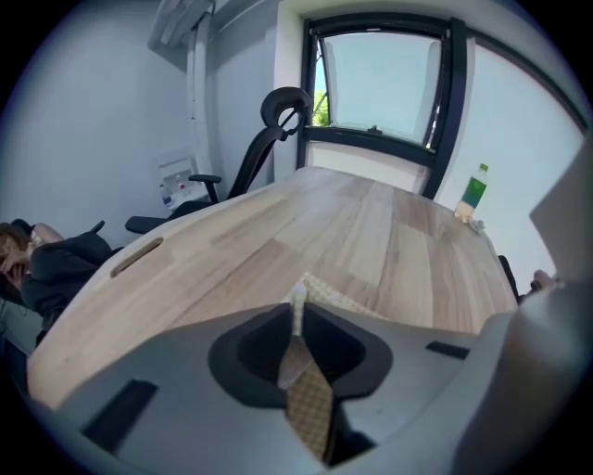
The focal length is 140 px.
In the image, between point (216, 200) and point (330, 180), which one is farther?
point (216, 200)

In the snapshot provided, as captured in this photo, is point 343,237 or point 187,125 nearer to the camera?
point 343,237

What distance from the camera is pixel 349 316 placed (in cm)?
8.0

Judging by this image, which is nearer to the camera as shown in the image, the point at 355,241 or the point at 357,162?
the point at 355,241

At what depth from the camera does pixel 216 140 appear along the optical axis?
1019mm

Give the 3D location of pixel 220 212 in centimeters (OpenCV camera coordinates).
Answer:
(-15.6, -4.6, 25.9)

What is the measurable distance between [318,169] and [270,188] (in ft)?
0.994

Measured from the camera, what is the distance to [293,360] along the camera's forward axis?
0.289ft

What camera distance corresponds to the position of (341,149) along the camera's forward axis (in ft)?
2.778

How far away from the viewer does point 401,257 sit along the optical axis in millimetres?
179

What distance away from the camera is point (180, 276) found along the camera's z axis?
0.461 feet

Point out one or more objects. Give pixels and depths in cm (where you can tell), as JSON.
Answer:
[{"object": "bottle", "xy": [474, 190]}, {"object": "pants", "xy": [326, 295], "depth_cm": 13.5}]

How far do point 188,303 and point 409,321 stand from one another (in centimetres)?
23.0

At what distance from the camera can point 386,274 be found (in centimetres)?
15.7

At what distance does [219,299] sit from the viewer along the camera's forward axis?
0.125 m

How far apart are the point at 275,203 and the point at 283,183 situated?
0.136m

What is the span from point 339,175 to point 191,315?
22.29 inches

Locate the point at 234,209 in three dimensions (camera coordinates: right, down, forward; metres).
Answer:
(-0.129, -0.055, 0.271)
